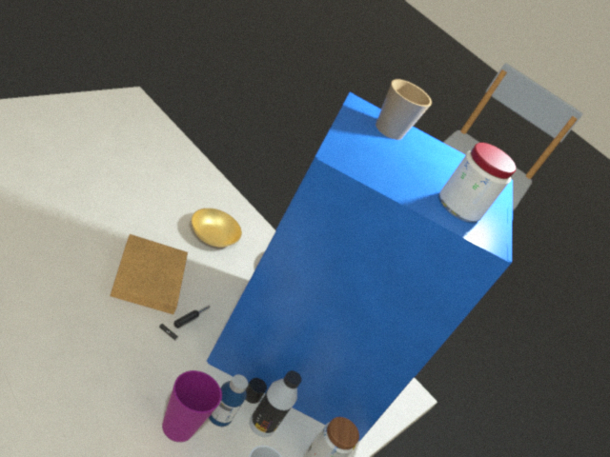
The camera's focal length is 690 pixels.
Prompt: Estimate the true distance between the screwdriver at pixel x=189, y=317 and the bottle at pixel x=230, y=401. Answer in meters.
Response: Roughly 0.25 m.

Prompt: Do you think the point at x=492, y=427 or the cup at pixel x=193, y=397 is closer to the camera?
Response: The cup at pixel x=193, y=397.

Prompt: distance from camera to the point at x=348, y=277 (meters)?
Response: Roughly 1.16 m.

